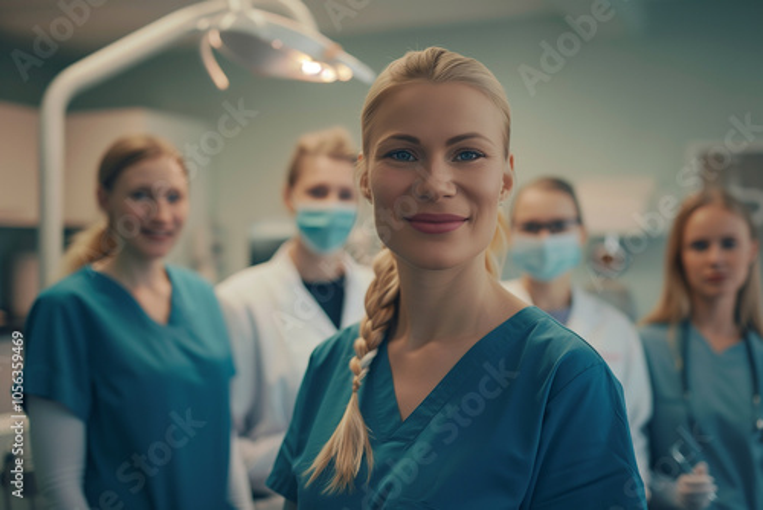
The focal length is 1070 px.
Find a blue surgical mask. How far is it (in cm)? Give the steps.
Location: (545, 254)
Edge pixels: (508, 254), (582, 252)
Span in pixels = √((582 − 508)² + (254 − 252)²) = 74 px
Real span ≈ 16.4 cm
Distance = focal length × real span ÷ span in pixels = 1070 × 16.4 ÷ 74 = 237.1 cm
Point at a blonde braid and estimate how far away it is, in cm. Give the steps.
Location: (360, 362)
Edge pixels: (333, 490), (388, 249)
Span in pixels = √((388 − 333)² + (490 − 249)²) = 247 px
Real span ≈ 35.3 cm
Distance = focal length × real span ÷ span in pixels = 1070 × 35.3 ÷ 247 = 152.9 cm
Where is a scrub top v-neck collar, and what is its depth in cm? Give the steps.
Location: (432, 400)
Edge pixels: (368, 423), (536, 310)
Span in pixels = √((536 − 368)² + (423 − 310)²) = 202 px
Real span ≈ 27.9 cm
Distance = focal length × real span ÷ span in pixels = 1070 × 27.9 ÷ 202 = 147.8 cm
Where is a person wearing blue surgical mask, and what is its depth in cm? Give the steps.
Location: (568, 303)
Edge pixels: (522, 190), (647, 486)
Span in pixels = √((647 − 522)² + (486 − 190)²) = 321 px
Real span ≈ 72.3 cm
Distance = focal length × real span ÷ span in pixels = 1070 × 72.3 ÷ 321 = 241.0 cm
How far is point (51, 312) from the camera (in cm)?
191.3
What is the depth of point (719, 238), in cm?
237.5
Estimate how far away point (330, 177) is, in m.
2.351
